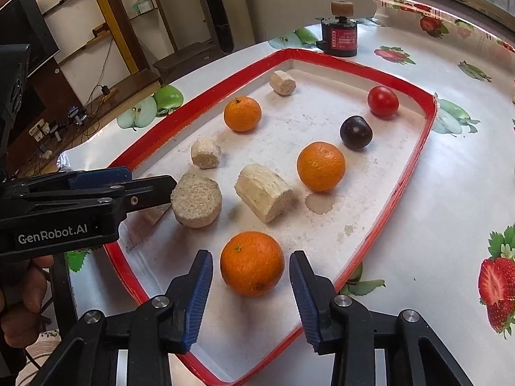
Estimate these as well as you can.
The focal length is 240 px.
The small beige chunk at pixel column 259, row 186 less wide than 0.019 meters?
nope
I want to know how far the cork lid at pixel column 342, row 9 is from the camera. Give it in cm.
23.9 centimeters
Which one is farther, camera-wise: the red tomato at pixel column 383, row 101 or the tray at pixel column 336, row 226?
the red tomato
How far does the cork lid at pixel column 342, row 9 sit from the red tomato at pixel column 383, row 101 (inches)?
7.2 inches
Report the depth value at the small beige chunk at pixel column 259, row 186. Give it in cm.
14.8 centimeters
